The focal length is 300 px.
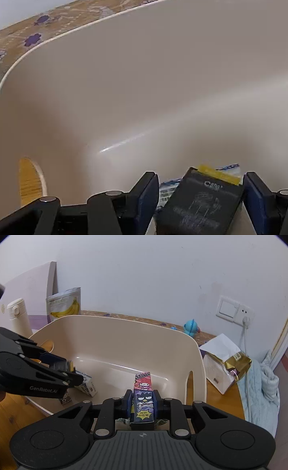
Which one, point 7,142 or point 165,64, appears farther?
point 165,64

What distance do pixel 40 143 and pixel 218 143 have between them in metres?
0.15

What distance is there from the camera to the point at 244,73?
26.3 cm

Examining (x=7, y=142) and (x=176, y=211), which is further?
(x=7, y=142)

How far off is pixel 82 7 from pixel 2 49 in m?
0.15

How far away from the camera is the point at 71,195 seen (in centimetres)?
22.4

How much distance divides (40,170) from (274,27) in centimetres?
21.9

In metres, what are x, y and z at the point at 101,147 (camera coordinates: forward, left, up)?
(0.271, 0.039, -0.027)

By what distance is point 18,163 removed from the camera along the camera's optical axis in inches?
6.72

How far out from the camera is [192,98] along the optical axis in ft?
0.88

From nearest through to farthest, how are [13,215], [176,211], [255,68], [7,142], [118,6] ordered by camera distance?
1. [13,215]
2. [176,211]
3. [7,142]
4. [255,68]
5. [118,6]

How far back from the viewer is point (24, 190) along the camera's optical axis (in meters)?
0.27

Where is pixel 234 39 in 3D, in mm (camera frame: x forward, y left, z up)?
(234, -73, 65)

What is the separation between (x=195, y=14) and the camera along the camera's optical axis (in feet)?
0.69

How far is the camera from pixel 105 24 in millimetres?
199

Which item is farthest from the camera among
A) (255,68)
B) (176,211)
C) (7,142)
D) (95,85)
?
(255,68)

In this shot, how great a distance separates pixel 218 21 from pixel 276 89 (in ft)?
0.33

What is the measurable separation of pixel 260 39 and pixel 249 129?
0.08 m

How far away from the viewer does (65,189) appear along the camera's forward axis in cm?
22.0

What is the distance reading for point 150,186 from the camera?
13.0 cm

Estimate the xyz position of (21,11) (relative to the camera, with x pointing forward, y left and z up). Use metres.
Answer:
(0.480, 0.224, 0.181)

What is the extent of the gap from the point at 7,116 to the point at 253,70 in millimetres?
210

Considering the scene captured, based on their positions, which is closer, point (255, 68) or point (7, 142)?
point (7, 142)
